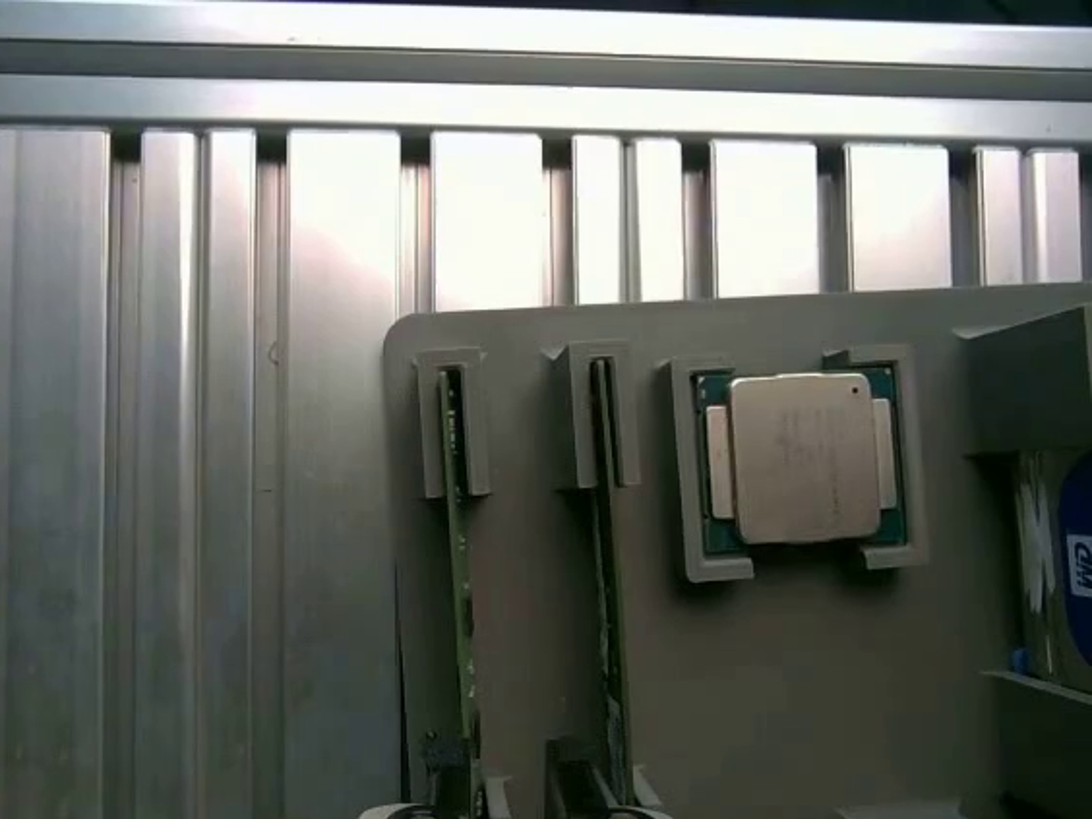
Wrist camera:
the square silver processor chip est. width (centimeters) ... 3.7
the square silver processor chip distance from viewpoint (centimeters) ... 19.2
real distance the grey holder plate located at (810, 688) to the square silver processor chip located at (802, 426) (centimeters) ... 7.1
